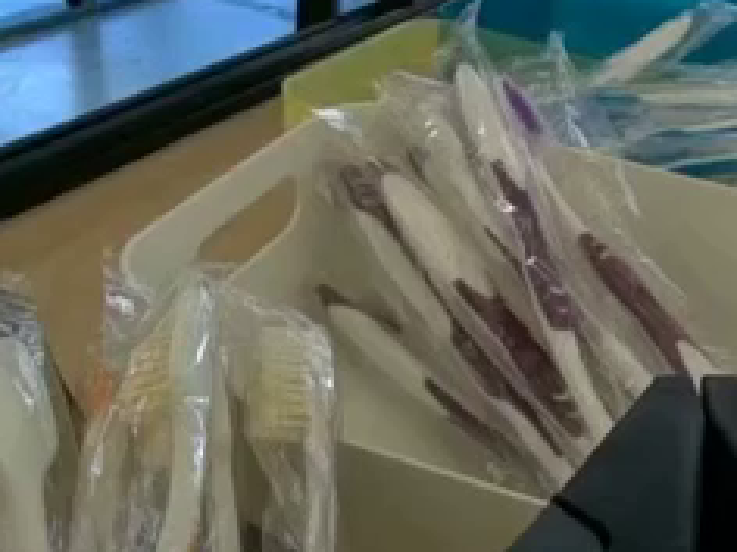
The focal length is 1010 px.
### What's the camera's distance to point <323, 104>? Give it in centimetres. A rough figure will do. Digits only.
42

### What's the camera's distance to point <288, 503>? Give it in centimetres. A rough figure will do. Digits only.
22

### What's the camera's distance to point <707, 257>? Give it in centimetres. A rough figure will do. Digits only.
32

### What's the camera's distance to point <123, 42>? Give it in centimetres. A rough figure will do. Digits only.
310

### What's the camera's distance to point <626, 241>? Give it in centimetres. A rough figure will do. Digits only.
31

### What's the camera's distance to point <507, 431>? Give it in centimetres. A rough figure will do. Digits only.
29

